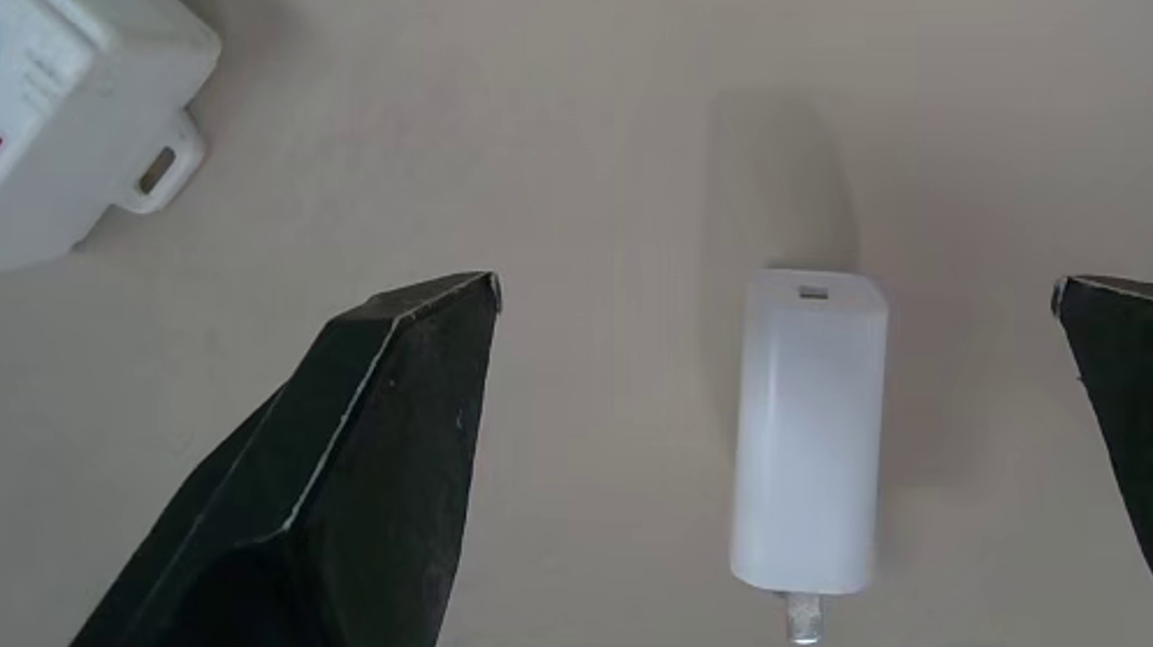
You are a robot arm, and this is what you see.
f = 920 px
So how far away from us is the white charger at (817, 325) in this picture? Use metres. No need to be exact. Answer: 0.15
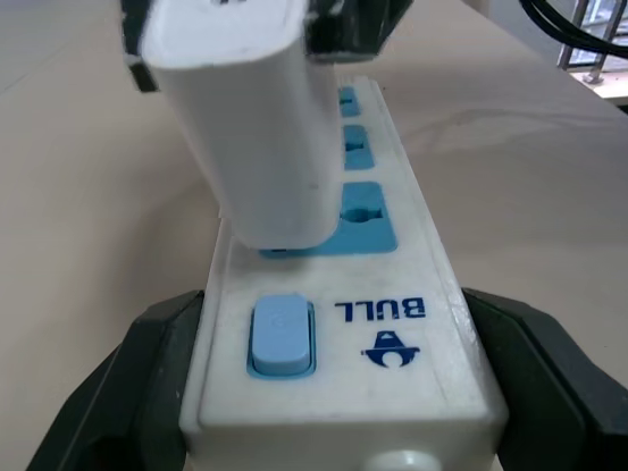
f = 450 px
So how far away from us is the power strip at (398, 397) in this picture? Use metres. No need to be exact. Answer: 0.08
